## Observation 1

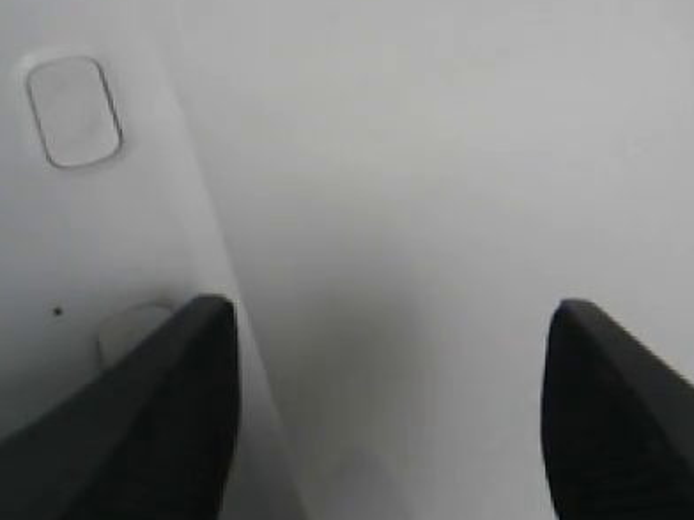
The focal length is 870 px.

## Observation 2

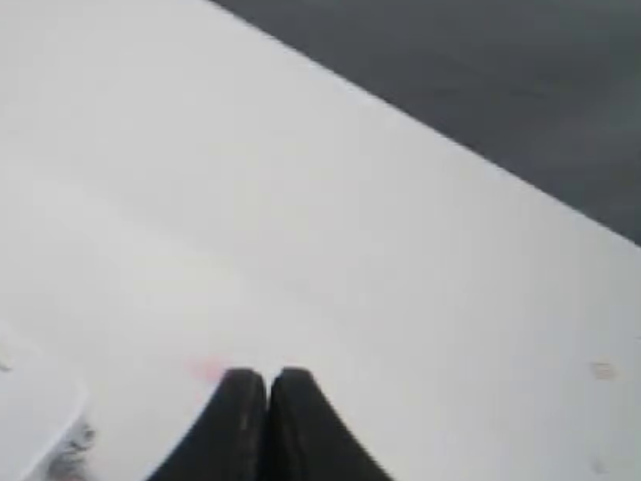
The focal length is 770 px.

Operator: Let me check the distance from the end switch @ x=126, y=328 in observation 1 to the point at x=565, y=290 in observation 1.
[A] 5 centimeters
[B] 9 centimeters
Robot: [B]
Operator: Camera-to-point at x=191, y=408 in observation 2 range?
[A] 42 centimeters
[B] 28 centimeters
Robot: [A]
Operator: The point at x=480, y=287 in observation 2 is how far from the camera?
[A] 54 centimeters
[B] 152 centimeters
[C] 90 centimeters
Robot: [A]
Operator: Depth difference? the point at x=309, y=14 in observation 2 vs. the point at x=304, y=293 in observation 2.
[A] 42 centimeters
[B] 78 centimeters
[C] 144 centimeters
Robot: [A]
